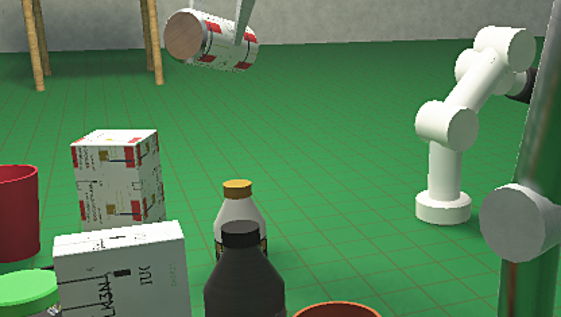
[request] From where this photo was taken, how far away is the cup near (x=4, y=211)? Answer in a sentence.
[reply] The depth is 86.5 cm.
[request] How far into the scene is the can near (x=208, y=42), counting from the camera? Tell me briefly.
[reply] Somewhere near 79.2 cm.
[request] Quick one: depth of the spot at (x=144, y=273)? Tell me briefly.
[reply] About 49.0 cm.
